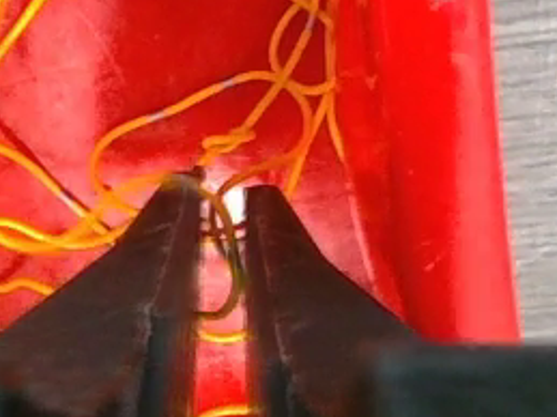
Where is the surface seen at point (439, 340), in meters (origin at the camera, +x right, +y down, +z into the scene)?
(0.016, 0.013, 0.095)

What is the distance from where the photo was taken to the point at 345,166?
0.551 ft

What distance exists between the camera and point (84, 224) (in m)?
0.175

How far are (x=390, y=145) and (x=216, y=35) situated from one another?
76 mm

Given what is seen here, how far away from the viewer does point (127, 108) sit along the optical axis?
166mm

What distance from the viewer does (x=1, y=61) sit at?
6.37 inches

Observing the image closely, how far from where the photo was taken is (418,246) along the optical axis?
0.093 m

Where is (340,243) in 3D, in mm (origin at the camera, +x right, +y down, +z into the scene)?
(11, 6, 175)

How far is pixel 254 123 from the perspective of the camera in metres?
0.165

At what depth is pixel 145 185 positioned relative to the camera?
0.171m

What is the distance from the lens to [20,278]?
0.180 metres

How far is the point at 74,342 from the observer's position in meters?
0.082

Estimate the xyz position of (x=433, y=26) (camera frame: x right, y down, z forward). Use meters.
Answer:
(0.014, -0.016, 0.082)

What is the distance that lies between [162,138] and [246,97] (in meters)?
0.017
